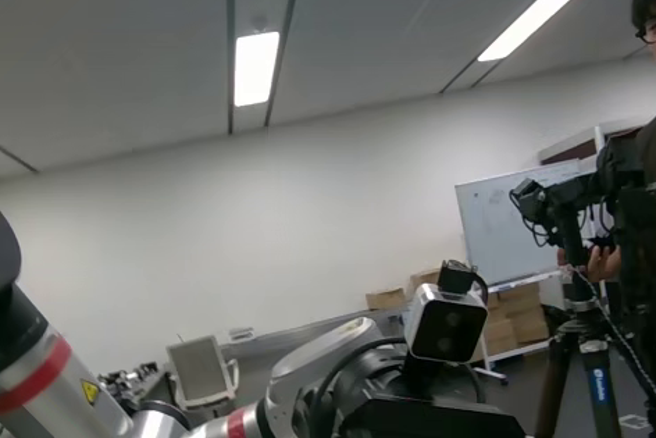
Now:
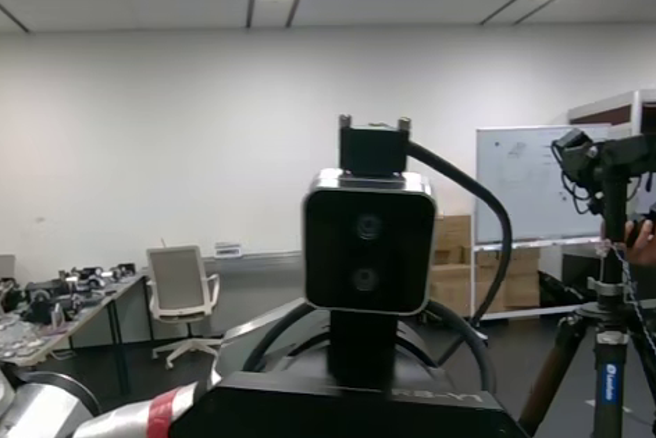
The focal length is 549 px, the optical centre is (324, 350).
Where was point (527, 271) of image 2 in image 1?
[531, 306]
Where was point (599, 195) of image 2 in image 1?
[554, 229]
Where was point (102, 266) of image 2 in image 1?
[125, 369]
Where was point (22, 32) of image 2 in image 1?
[31, 173]
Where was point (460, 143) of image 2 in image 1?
[442, 201]
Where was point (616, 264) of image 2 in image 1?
[582, 284]
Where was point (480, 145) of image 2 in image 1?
[460, 199]
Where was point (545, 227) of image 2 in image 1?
[538, 262]
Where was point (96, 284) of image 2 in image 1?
[124, 386]
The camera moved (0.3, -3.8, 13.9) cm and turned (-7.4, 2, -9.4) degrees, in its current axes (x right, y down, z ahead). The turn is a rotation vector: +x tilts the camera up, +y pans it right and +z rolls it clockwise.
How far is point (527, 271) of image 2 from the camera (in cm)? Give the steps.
Same point in image 1: (531, 306)
Lens distortion: small
With the camera's turn undone = (531, 306) rotated by (7.4, -2, 9.4) degrees = (523, 268)
Shift in x = 523 - 527 = -4 px, too small to triangulate
Depth by eye ≈ 507.9 cm
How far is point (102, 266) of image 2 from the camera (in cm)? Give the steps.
Same point in image 1: (125, 369)
Lens distortion: small
With the camera's turn undone = (125, 369) rotated by (7.4, -2, 9.4) degrees = (107, 263)
Shift in x = 107 - 102 = 5 px, too small to triangulate
Depth by eye ≈ 491.7 cm
